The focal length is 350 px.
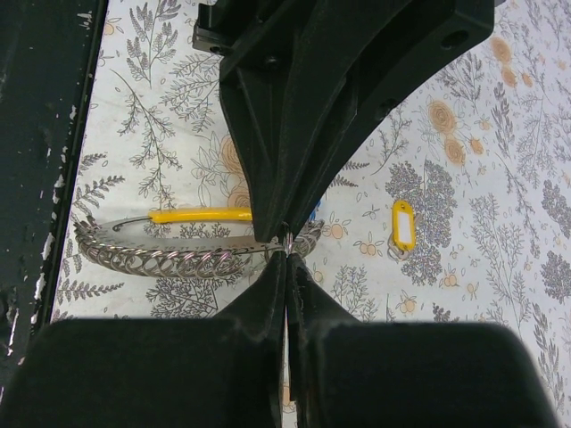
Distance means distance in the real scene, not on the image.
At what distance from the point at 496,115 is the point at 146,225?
0.418 m

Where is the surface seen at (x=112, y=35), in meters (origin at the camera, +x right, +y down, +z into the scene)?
(-0.131, -0.136, 0.257)

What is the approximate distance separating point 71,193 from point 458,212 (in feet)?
1.120

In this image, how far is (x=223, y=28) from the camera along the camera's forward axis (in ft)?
0.487

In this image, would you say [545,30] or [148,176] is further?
[545,30]

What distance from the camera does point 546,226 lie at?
1.349 feet

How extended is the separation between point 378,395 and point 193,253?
14.6 cm

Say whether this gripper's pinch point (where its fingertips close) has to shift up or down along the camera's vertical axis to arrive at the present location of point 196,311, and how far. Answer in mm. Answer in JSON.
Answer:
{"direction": "down", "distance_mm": 45}

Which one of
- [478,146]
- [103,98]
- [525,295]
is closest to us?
[103,98]

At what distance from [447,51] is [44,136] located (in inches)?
9.34

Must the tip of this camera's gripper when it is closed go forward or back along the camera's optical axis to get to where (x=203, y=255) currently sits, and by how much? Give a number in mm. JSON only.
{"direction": "forward", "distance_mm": 18}

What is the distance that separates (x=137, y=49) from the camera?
262 millimetres

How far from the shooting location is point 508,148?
0.416 metres

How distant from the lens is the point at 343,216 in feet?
0.985

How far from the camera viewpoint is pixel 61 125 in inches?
9.02

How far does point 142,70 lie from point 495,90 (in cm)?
41.2

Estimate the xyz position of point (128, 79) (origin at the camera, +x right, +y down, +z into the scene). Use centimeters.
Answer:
(-11.8, -10.2, 25.4)

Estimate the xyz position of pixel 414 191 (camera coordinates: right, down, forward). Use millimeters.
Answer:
(122, -26, 339)

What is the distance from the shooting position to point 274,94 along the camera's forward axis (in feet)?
0.480

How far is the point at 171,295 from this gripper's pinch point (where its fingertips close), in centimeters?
11.8

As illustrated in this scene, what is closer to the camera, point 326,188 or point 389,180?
point 326,188

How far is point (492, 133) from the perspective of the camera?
41.1 centimetres

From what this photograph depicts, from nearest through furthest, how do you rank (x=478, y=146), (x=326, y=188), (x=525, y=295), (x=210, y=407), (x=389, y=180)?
1. (x=210, y=407)
2. (x=326, y=188)
3. (x=389, y=180)
4. (x=525, y=295)
5. (x=478, y=146)

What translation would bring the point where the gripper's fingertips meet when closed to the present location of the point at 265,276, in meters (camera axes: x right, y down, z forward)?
(-0.007, 0.000, -0.037)

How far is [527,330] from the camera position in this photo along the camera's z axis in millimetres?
357

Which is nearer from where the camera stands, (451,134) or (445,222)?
(445,222)

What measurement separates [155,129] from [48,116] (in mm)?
66
